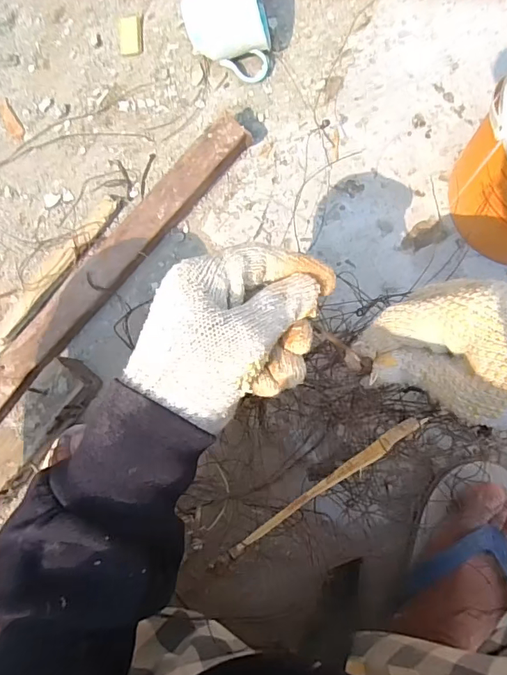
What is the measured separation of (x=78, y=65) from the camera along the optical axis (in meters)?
0.524

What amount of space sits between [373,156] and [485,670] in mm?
428

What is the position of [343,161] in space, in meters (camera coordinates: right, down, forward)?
(0.093, -0.181, 0.481)

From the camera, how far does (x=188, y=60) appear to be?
20.04 inches

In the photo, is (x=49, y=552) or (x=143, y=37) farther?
(x=143, y=37)

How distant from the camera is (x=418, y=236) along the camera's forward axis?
467 millimetres

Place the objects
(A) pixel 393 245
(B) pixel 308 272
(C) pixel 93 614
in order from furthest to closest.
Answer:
1. (A) pixel 393 245
2. (B) pixel 308 272
3. (C) pixel 93 614

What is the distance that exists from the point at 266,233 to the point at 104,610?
0.376 m

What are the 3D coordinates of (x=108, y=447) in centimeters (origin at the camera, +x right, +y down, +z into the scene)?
(-6.4, 4.8, 20.5)

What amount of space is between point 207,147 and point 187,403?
0.331 m

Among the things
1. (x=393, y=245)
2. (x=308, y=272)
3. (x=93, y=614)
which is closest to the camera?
(x=93, y=614)

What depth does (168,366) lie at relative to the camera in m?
0.214

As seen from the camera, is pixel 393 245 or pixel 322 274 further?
pixel 393 245

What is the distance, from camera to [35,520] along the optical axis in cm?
19.8

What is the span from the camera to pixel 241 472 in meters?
0.438

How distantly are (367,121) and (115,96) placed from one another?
27.4 cm

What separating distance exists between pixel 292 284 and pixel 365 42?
370mm

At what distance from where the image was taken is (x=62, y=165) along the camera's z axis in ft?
1.706

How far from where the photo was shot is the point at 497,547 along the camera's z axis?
399 millimetres

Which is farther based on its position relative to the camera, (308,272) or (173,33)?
(173,33)

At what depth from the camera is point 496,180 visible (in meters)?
0.357

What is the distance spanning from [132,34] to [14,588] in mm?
546

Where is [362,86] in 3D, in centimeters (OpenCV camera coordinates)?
(11.2, -25.8, 48.2)
